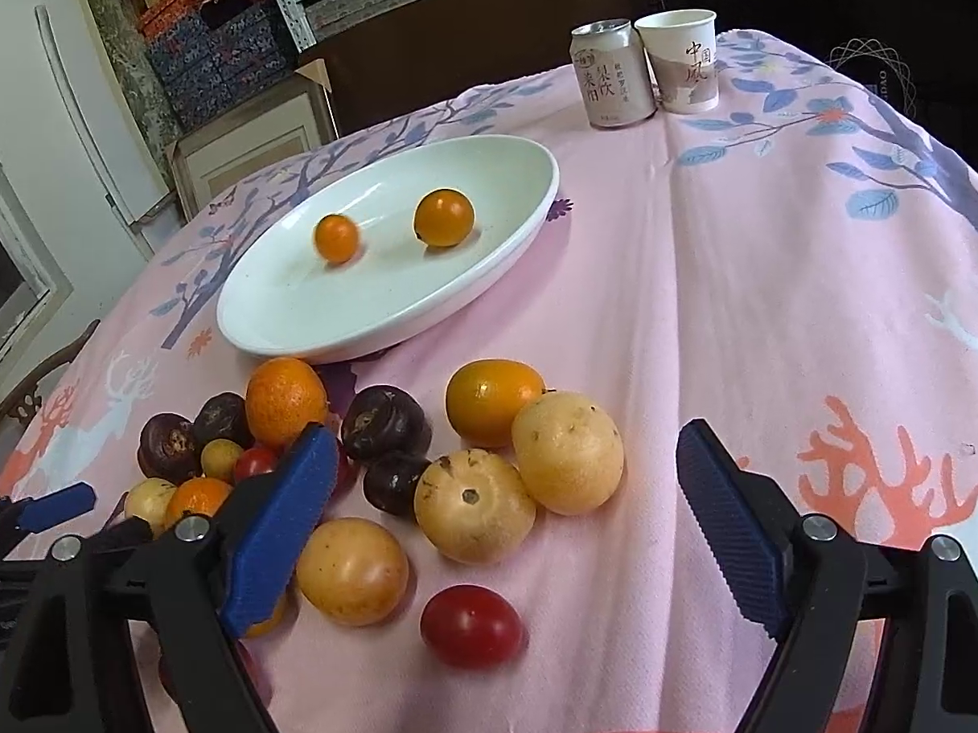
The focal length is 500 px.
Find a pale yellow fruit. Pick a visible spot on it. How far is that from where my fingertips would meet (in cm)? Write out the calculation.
Where the fingertips would meet: pixel (513, 432), depth ~ 12.9 cm
Pale yellow fruit: pixel (570, 456), depth ~ 14.9 cm
Ahead = object depth - fingertip depth = 14.9 - 12.9 = 2.0 cm
Right of the fingertips ~ 1.8 cm
Down from the fingertips ~ 1.4 cm
Distance = sqrt(ahead**2 + right**2 + down**2) = sqrt(2.0**2 + 1.8**2 + 1.4**2) = 3.0 cm
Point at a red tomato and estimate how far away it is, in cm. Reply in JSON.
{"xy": [472, 626], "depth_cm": 12.2}
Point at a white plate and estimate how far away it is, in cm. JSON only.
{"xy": [285, 303], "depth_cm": 33.8}
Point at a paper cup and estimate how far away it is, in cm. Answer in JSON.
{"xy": [677, 38], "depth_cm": 34.6}
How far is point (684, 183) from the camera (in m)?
0.300
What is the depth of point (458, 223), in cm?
30.7
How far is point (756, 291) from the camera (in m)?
0.209
